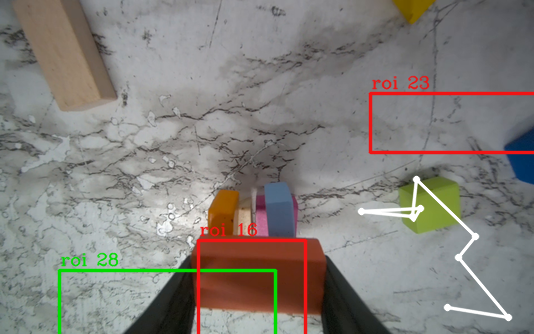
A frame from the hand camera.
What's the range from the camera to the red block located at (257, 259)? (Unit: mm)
82 millimeters
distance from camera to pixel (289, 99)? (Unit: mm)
129 millimeters
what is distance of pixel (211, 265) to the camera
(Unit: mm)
84 millimeters
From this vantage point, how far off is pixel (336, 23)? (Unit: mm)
118 millimeters
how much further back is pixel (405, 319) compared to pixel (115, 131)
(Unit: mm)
34 millimeters
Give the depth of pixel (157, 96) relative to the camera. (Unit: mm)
129 millimeters
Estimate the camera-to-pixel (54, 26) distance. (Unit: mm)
109 millimeters
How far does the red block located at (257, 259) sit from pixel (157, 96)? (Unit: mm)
118 millimeters
